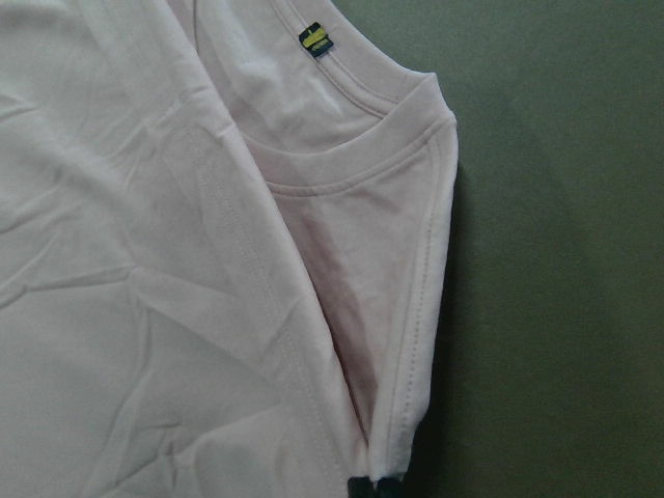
the spot at (210,134) distance from viewpoint - 24.1 centimeters
the spot at (363,132) distance from viewpoint - 23.2 centimeters
the spot at (586,128) distance from viewpoint - 20.8 centimeters
